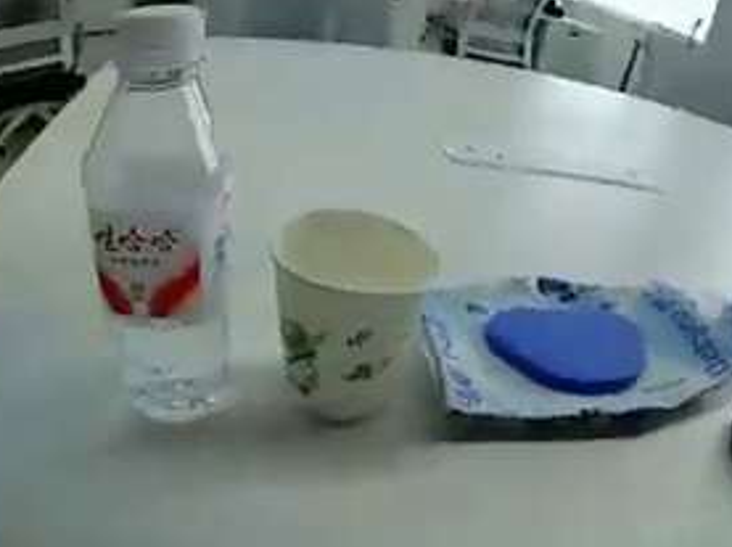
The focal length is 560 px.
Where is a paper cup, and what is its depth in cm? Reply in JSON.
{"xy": [358, 270], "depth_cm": 26.0}
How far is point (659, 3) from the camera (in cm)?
317.9
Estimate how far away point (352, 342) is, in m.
0.23
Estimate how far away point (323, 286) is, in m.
0.21
